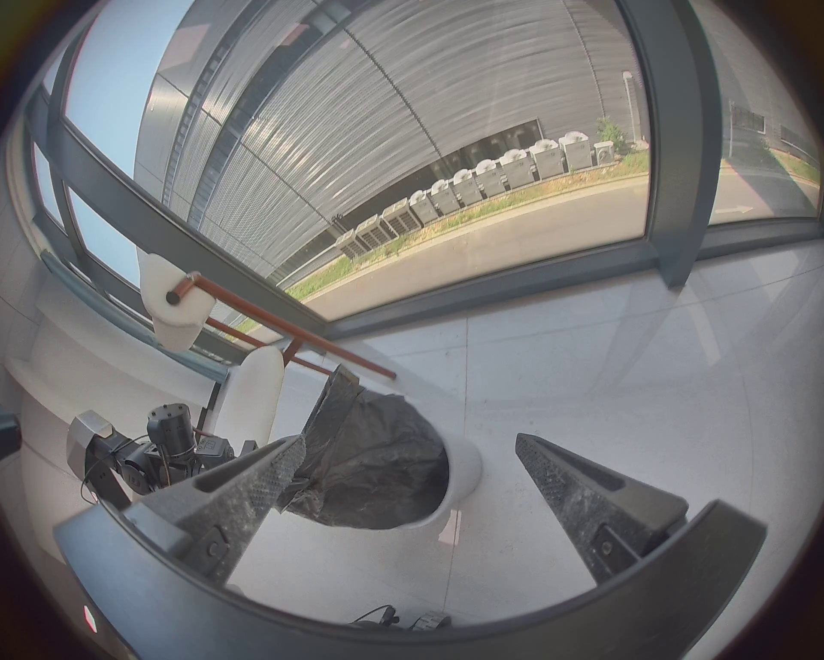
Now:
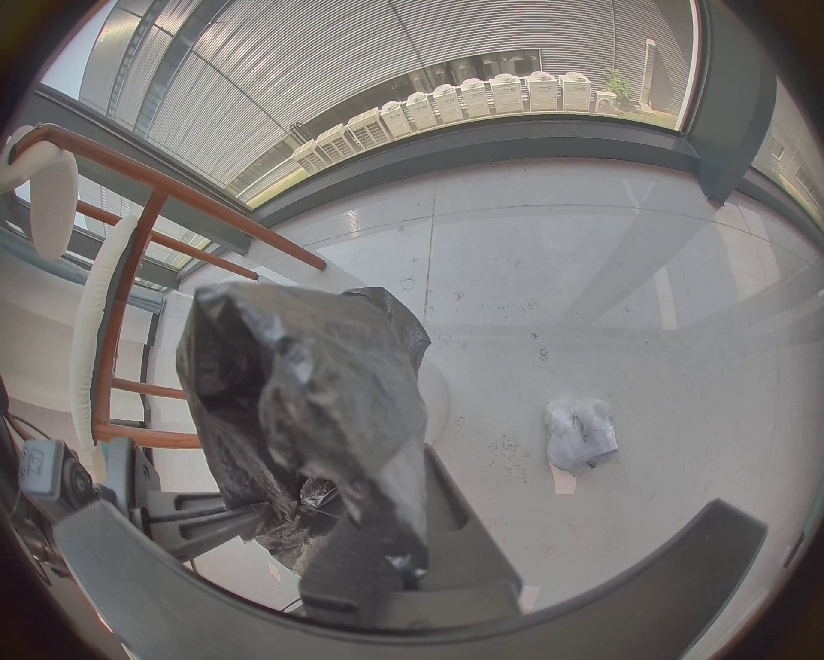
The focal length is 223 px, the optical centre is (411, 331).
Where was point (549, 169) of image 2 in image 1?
[540, 303]
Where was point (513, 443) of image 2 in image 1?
[522, 488]
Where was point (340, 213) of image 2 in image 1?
[400, 338]
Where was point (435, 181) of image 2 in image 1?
[466, 318]
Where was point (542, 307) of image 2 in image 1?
[535, 404]
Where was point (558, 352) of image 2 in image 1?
[546, 431]
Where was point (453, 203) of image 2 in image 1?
[478, 335]
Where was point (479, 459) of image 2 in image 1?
[502, 500]
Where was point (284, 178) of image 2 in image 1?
[355, 304]
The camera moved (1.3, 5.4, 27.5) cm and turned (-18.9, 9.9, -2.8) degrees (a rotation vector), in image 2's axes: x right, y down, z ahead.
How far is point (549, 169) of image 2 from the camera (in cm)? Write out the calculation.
Same point in image 1: (540, 303)
Lens distortion: too large to triangulate
Depth ≈ 35.0 cm
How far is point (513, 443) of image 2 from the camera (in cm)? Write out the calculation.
Same point in image 1: (522, 488)
Lens distortion: too large to triangulate
Depth ≈ 29.1 cm
